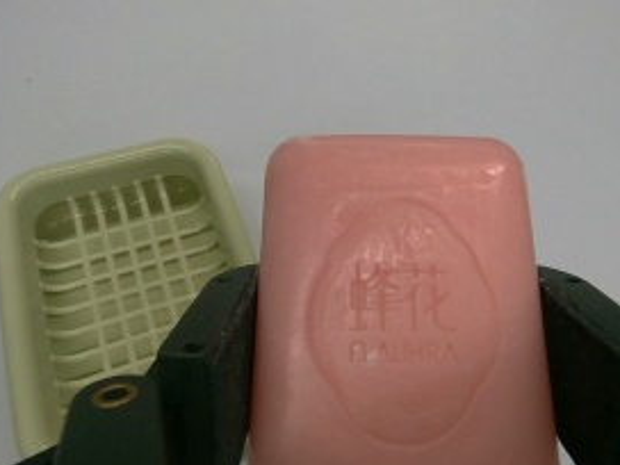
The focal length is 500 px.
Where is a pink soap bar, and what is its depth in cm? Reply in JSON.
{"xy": [404, 452], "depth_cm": 7.3}
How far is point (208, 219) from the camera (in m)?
0.20
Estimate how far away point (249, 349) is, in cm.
8.2
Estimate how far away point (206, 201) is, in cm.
20.3
